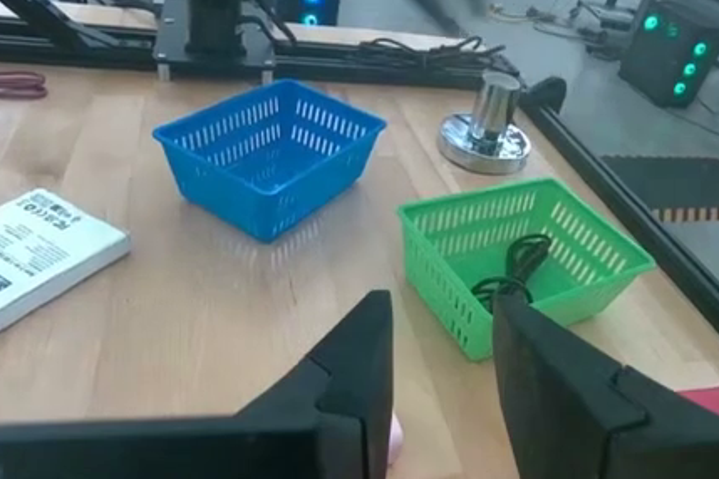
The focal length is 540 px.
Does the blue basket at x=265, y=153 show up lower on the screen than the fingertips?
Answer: No.
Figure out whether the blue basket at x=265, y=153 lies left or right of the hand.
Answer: Left, as far as I can tell.
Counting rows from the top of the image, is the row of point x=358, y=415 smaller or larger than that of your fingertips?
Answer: The row number is larger for point x=358, y=415.
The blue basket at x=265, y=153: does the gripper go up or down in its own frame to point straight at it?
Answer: It's down.
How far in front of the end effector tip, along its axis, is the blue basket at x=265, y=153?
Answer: Roughly 39.0 centimeters ahead of the tips.
